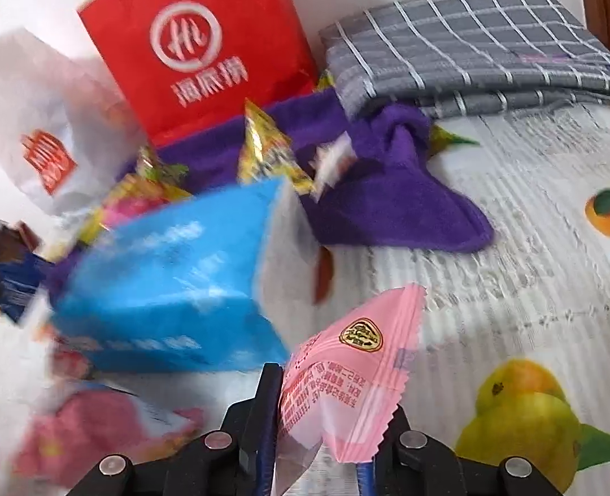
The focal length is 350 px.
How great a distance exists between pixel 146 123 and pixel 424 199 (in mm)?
384

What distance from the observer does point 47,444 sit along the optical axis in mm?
95

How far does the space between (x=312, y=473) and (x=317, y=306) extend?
0.090 metres

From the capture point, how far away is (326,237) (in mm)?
217

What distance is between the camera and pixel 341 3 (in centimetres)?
40.0

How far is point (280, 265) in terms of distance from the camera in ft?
0.518

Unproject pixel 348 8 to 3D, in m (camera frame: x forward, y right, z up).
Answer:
(0.404, 0.058, 0.341)

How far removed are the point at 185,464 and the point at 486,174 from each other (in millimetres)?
245

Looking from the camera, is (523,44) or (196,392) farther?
(523,44)

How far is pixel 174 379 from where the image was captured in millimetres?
180

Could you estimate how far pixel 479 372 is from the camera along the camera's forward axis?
127 millimetres

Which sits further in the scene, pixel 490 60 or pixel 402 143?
pixel 490 60

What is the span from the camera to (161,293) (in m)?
0.145

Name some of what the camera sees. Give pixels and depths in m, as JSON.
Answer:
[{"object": "blue tissue pack", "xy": [173, 296], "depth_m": 0.141}, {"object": "pink snack packet", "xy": [354, 370], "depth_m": 0.077}]

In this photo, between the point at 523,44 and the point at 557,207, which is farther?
the point at 523,44

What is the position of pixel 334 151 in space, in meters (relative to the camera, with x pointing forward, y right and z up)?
(0.181, 0.015, 0.052)

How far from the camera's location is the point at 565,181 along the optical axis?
0.191 meters

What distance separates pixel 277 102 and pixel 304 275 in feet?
0.906
